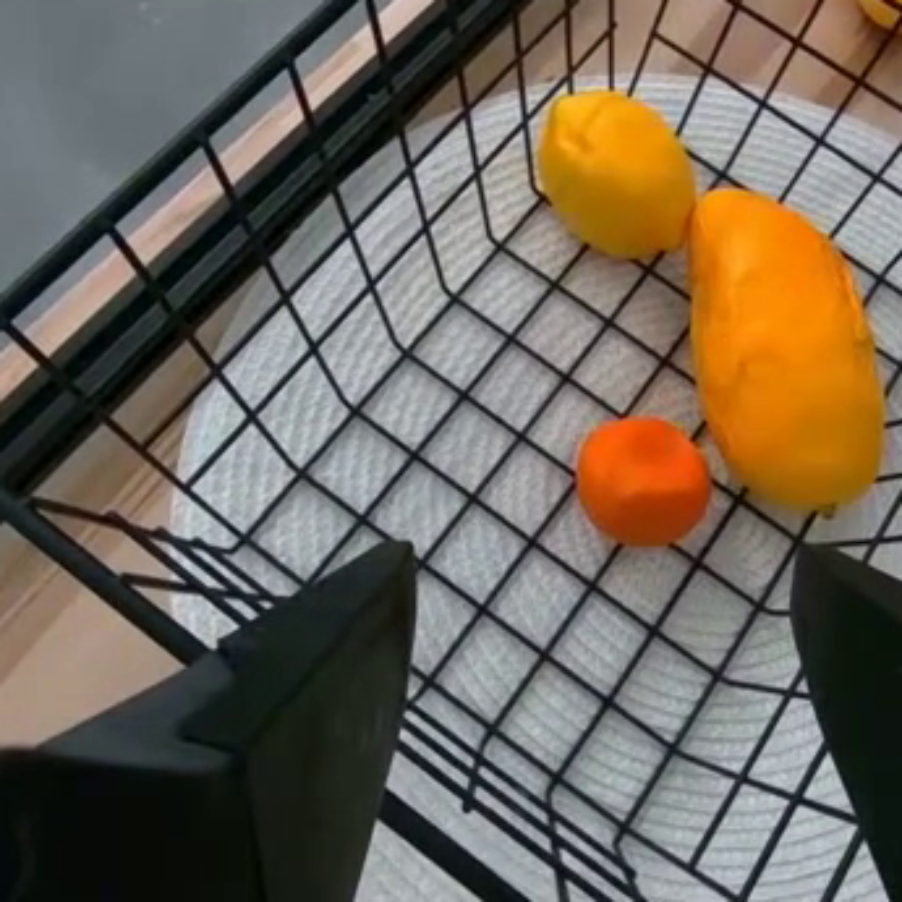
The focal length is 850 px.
[request] Would the lemon be cut away before the middle if you cropped the photo bit by bit from its right side?
[reply] yes
[request] After a horizontal mirror of the image, is the mango found to the right or left of the small orange located at (644, 479)?
[reply] left
[request] Which sideways nudge to the small orange located at (644, 479) is the risky one with the mango nearby, left or right from the camera's view?
[reply] right
[request] Pulling the lemon toward the side edge of the photo it's farthest from: left or right?
[reply] left
